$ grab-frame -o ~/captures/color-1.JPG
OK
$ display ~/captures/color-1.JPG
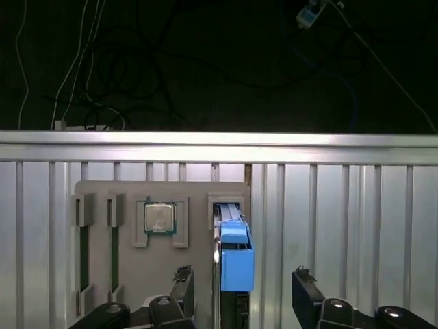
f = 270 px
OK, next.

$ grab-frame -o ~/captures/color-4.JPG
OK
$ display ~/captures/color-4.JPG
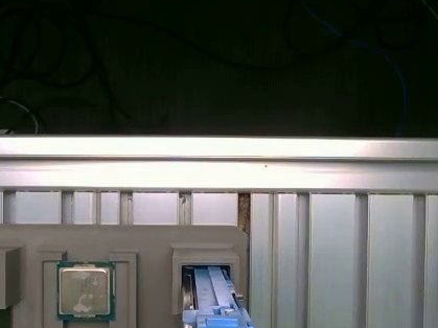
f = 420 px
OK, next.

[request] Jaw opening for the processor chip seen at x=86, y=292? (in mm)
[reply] 35 mm.
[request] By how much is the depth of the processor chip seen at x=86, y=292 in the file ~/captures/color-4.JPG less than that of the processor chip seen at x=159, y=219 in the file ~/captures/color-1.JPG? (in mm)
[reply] 49 mm.
